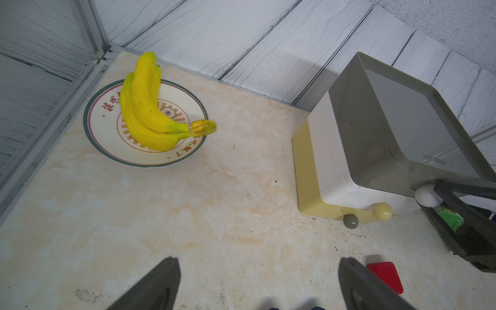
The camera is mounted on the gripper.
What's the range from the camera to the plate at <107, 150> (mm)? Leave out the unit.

274

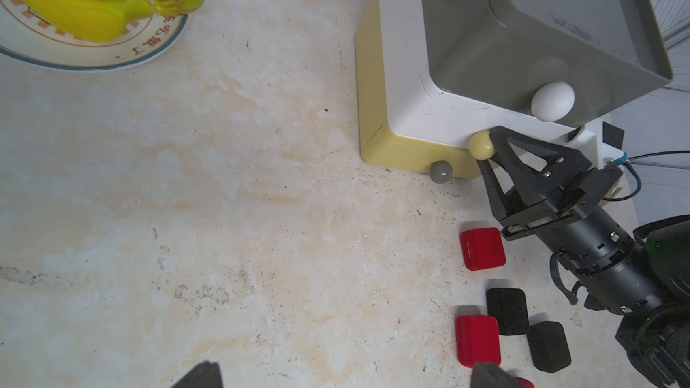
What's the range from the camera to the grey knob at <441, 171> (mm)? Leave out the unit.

347

